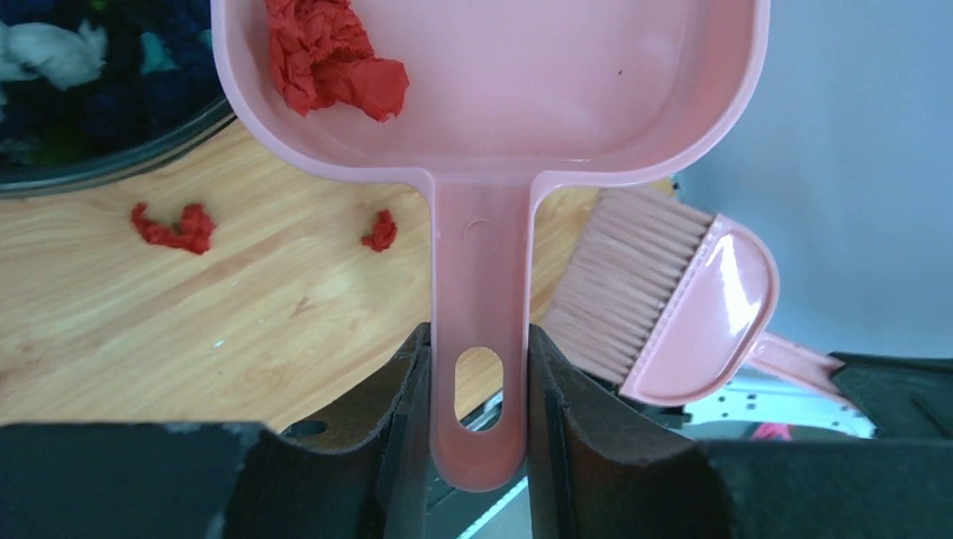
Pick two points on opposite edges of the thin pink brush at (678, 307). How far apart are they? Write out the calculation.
Real size: about 15.6 cm
Edge pixels: (569, 264), (834, 370)
Size in pixels = sqrt((834 - 569)^2 + (370 - 264)^2) = 285 px
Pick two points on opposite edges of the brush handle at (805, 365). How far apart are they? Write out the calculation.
Real size: about 2.0 cm
Edge pixels: (798, 384), (812, 351)
Size in pixels = sqrt((812 - 798)^2 + (384 - 351)^2) = 36 px
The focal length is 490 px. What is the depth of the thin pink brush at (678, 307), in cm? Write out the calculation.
Distance = focal length * real size / size in pixels = 490 * 15.6 / 285 = 26.8 cm
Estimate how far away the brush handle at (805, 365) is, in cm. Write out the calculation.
Distance = focal length * real size / size in pixels = 490 * 2.0 / 36 = 27.2 cm
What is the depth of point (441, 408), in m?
0.127
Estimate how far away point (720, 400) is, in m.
0.493
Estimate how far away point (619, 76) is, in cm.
14.2
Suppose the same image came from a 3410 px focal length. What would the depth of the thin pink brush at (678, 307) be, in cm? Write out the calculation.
Distance = focal length * real size / size in pixels = 3410 * 15.6 / 285 = 186.7 cm
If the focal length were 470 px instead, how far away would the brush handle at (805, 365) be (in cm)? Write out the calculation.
Distance = focal length * real size / size in pixels = 470 * 2.0 / 36 = 26.1 cm
